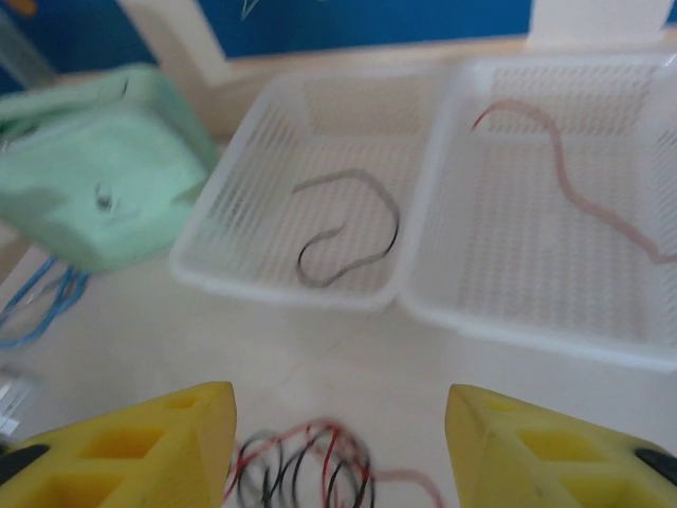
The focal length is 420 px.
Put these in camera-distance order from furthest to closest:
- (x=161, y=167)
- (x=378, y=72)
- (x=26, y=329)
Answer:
1. (x=26, y=329)
2. (x=378, y=72)
3. (x=161, y=167)

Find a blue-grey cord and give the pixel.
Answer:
(59, 304)

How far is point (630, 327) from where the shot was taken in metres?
0.381

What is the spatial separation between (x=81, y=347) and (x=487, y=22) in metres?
0.649

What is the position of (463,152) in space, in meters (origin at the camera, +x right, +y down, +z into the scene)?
(0.155, -0.123, 0.503)

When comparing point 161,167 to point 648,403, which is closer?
point 648,403

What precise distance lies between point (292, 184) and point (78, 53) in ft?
1.471

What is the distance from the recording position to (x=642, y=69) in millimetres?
442

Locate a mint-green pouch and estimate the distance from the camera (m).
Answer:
(96, 191), 0.499 m

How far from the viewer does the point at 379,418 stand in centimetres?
40.4

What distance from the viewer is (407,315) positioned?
0.454 m

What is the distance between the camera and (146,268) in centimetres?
60.4

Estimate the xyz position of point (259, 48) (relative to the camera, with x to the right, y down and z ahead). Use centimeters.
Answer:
(-10.8, -29.1, 58.4)

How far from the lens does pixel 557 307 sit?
409 millimetres

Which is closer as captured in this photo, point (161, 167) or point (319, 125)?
point (161, 167)

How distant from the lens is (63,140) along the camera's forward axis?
435mm

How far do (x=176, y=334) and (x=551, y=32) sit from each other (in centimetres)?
56.5

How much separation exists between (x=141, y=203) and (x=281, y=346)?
254 millimetres

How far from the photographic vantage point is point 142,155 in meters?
0.467
